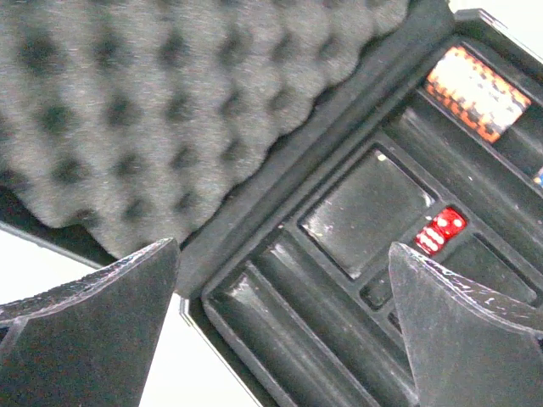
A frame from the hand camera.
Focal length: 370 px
Along the viewing direction, how far away is point 414,33? (Unit: inches) Answer: 9.9 inches
how far away is the foam @ 150,102 from the camera in this shot
(Unit: inches) Answer: 9.3 inches
How much further from the lens than point 27,304 is point 165,192? (Unit: inches) Answer: 7.2 inches
Would the red dice @ 440,230 be more than 20 inches from the camera in this shot? Yes or no? Answer: no
In terms of distance to the camera, which is greater: point 517,334 or point 234,260? Answer: point 234,260
Could you estimate how far point 359,364 is from the camera? (Unit: inches) Answer: 11.1 inches
What distance is point 13,28 from the camera at? (Unit: inches) Answer: 7.6 inches
